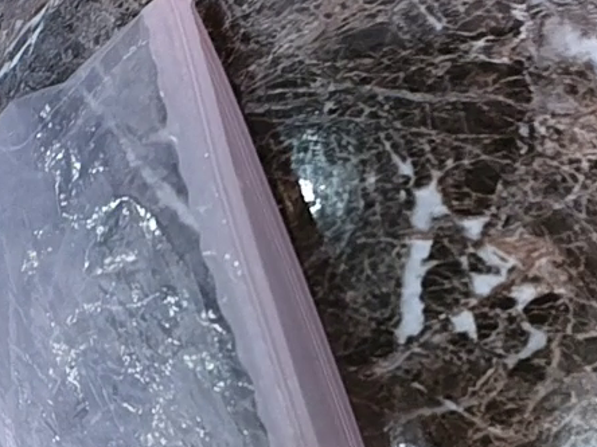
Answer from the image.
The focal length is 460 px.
- how far away is pixel [129, 234] from the camera in this shot
I need it in centimetres.
- about 14.3 cm
- how far away is pixel [471, 86] from the camera in this shot
I need it in centimetres.
- about 10.1 cm
- how far away is the zipper @ [257, 282] from the camera in this shot
I need it in centimetres.
- about 12.5 cm
- how far away is pixel [234, 369] from the camera in this shot
I need it in centimetres.
- about 12.9 cm
- how far away is the bag @ [58, 387] from the camera in this shot
I need it in centimetres.
- about 16.3 cm
- how far away is pixel [127, 54] from the camera in this shot
I need it in centimetres.
- about 14.2 cm
